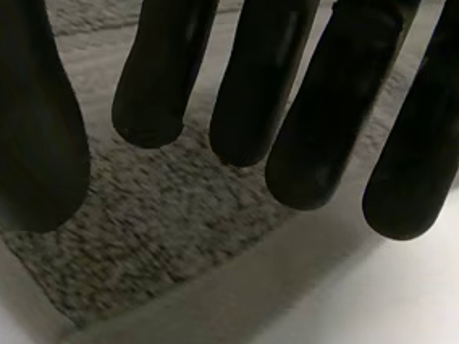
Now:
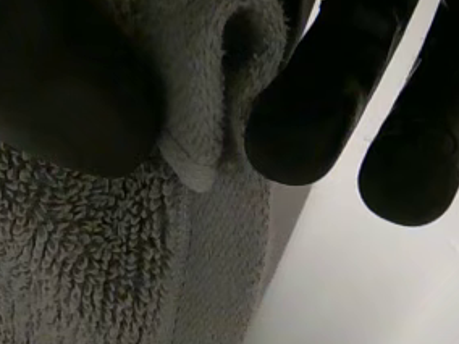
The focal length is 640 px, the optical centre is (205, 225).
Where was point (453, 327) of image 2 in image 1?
out of view
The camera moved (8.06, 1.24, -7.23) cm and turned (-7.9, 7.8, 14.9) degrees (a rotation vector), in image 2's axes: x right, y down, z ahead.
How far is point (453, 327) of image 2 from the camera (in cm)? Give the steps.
In image 1: out of view, so can't triangulate
Depth by eye: about 30.4 cm
